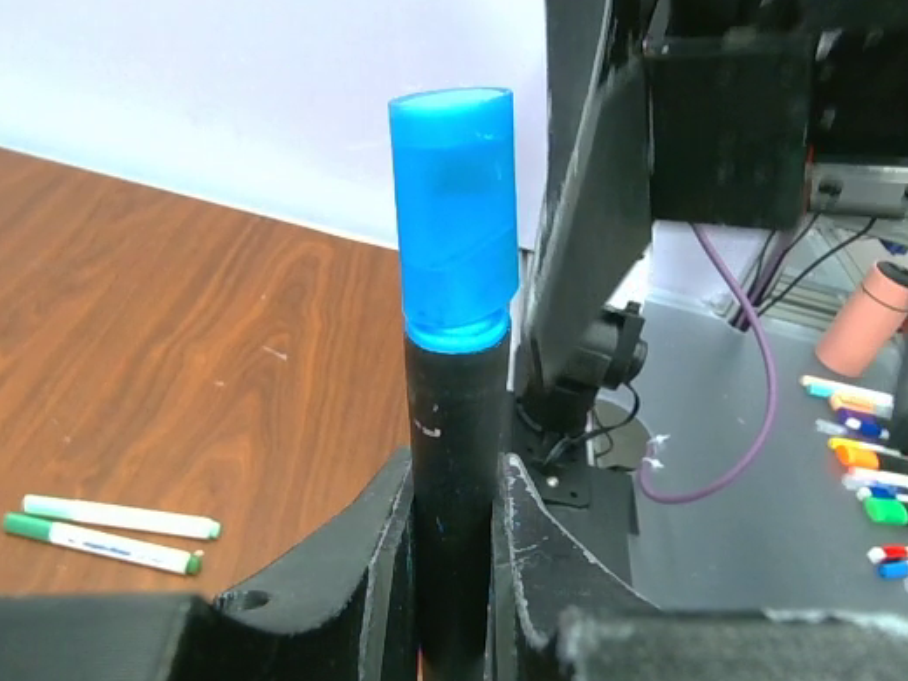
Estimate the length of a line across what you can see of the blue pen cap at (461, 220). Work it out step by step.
Physical span ≈ 1.7 cm
Edge pixels: (398, 223), (515, 219)
Span in pixels = sqrt((515 - 398)^2 + (223 - 219)^2) = 117 px
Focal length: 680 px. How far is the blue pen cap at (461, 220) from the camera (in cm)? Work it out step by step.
Depth = focal length * physical span / span in pixels = 680 * 1.7 / 117 = 9.9 cm
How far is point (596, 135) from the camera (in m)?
0.149
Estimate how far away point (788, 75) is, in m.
0.163
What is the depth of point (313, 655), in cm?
6.0
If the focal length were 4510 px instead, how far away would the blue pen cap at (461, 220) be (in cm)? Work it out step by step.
Depth = focal length * physical span / span in pixels = 4510 * 1.7 / 117 = 65.5 cm
